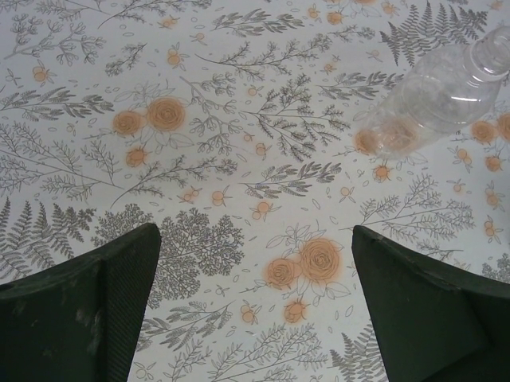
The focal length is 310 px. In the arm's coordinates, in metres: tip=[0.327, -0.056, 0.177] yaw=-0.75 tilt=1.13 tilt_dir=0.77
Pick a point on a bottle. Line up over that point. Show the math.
Bottle: pixel (452, 87)
Going straight down, the gripper lands at: (238, 252)
Error right in the image ≈ 0.150 m
Error up in the image ≈ 0.113 m
Image right, in the arm's axes = (cos(yaw), sin(yaw)) = (cos(-0.75), sin(-0.75)) = (0.732, -0.682)
Image up, in the arm's axes = (-sin(yaw), cos(yaw)) = (0.682, 0.732)
Move = error right × image right + error up × image up = 0.150 × (0.732, -0.682) + 0.113 × (0.682, 0.732) = (0.187, -0.020) m
New position = tip + move = (0.327, -0.056) + (0.187, -0.020) = (0.514, -0.076) m
Distance to move = √(0.187² + (-0.020)²) = 0.188 m
Lined up before the move (within 0.02 m)? 0.188 ≥ 0.02, so no
